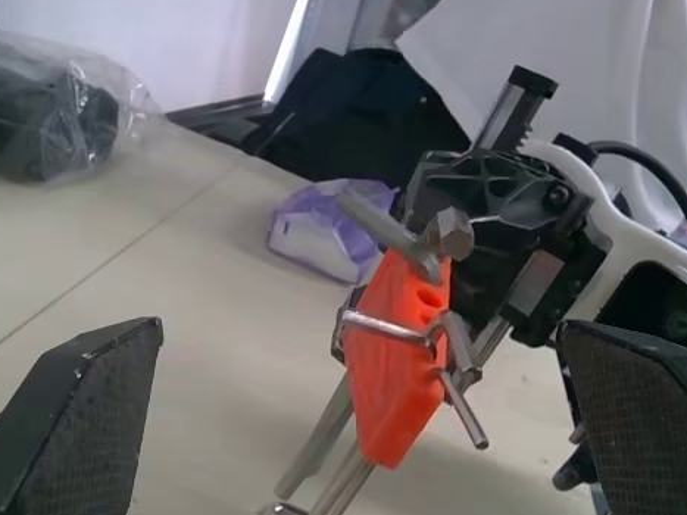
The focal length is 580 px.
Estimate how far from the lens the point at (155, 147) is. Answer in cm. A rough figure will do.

64 centimeters

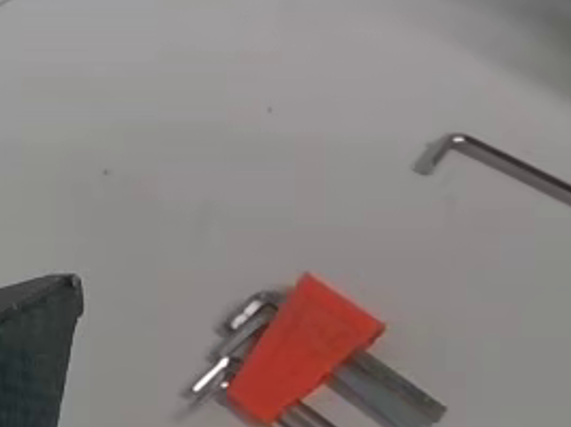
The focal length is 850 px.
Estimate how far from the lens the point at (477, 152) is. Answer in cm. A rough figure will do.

33 centimeters

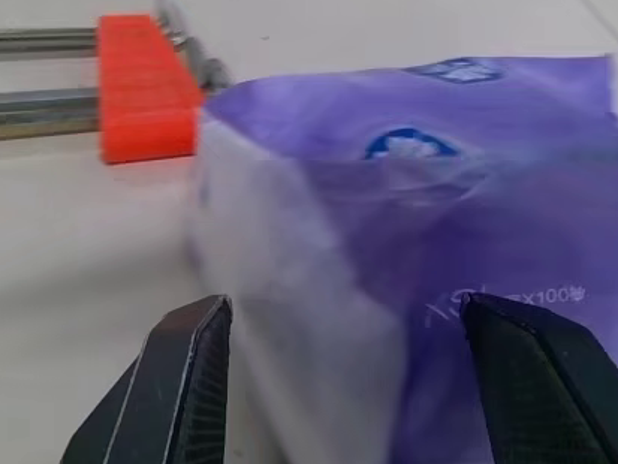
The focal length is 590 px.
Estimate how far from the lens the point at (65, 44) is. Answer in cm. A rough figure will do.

16 centimeters

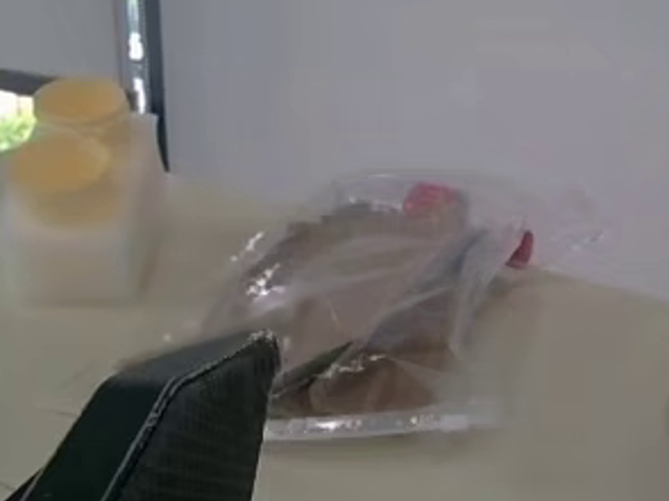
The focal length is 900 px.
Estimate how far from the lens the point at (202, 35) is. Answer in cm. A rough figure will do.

99 centimeters

